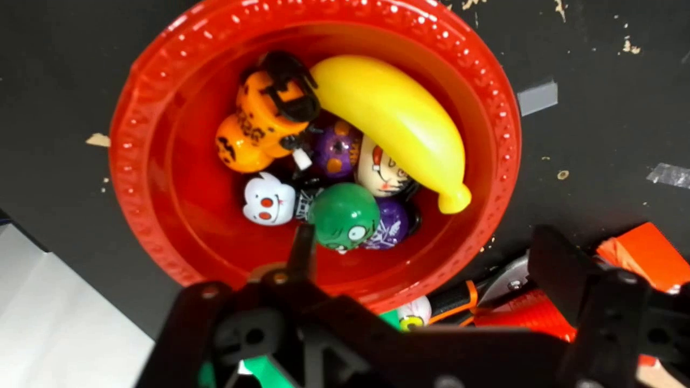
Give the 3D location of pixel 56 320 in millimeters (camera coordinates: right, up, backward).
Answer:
(-758, -328, -1032)

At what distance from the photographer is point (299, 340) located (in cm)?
10.1

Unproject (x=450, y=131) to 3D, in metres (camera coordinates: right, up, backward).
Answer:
(0.042, 0.026, -0.162)

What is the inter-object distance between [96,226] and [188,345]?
0.206 meters

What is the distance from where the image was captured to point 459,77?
145 mm

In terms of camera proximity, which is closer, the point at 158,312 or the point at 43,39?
the point at 43,39

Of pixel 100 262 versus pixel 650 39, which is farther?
pixel 100 262

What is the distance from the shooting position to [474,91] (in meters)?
0.149

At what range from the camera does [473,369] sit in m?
0.082

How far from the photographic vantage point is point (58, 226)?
0.816ft

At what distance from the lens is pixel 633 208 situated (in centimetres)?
27.0

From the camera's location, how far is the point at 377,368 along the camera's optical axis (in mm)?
75

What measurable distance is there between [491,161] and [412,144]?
3.7 centimetres

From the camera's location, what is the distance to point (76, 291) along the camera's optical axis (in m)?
1.106

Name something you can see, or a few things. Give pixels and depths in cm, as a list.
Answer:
- dark tabletop [54, 118]: 20.3 cm
- yellow banana [398, 118]: 15.6 cm
- white toy [267, 199]: 19.7 cm
- green toy [343, 212]: 18.2 cm

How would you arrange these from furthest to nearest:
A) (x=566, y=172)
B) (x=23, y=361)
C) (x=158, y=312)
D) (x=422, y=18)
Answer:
(x=23, y=361), (x=158, y=312), (x=566, y=172), (x=422, y=18)

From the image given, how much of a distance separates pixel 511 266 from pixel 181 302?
0.249 meters

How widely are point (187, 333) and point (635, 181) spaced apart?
28.0 centimetres
